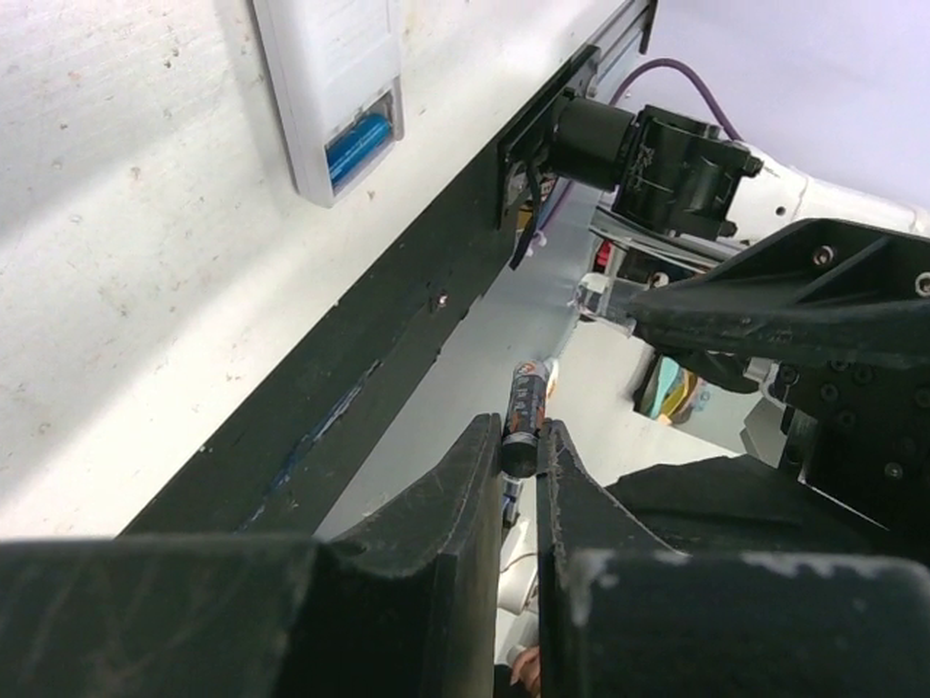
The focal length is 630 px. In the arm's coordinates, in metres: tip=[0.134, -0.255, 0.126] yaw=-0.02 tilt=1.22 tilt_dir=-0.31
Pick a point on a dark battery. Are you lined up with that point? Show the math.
Dark battery: at (525, 410)
Where the gripper would land, going straight down: (112, 270)
Gap right in the picture ≈ 0.004 m
Gap up in the picture ≈ 0.004 m
Picture right, in the arm's axes = (cos(yaw), sin(yaw)) = (cos(-0.02), sin(-0.02)) = (1.000, -0.020)
Picture up, in the arm's axes = (-sin(yaw), cos(yaw)) = (0.020, 1.000)
Move = gap right × picture right + gap up × picture up = 0.004 × (1.000, -0.020) + 0.004 × (0.020, 1.000) = (0.004, 0.004) m
Target = tip + move = (0.134, -0.255) + (0.004, 0.004) = (0.138, -0.251) m
Distance to move = √(0.004² + 0.004²) = 0.006 m
Lined up (within 0.02 m)? 0.006 < 0.02, so yes
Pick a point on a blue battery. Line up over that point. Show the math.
Blue battery: at (358, 143)
Where the gripper would land, going straight down: (112, 270)
Gap right in the picture ≈ 0.092 m
Gap up in the picture ≈ -0.040 m (as if seen from straight overhead; perspective puts the point's pixel above the landing spot)
Picture right, in the arm's axes = (cos(yaw), sin(yaw)) = (cos(-0.02), sin(-0.02)) = (1.000, -0.020)
Picture up, in the arm's axes = (-sin(yaw), cos(yaw)) = (0.020, 1.000)
Move = gap right × picture right + gap up × picture up = 0.092 × (1.000, -0.020) + (-0.040) × (0.020, 1.000) = (0.091, -0.042) m
Target = tip + move = (0.134, -0.255) + (0.091, -0.042) = (0.225, -0.297) m
Distance to move = √(0.091² + (-0.042)²) = 0.100 m
Lined up to begin with (within 0.02 m)? 0.100 ≥ 0.02, so no
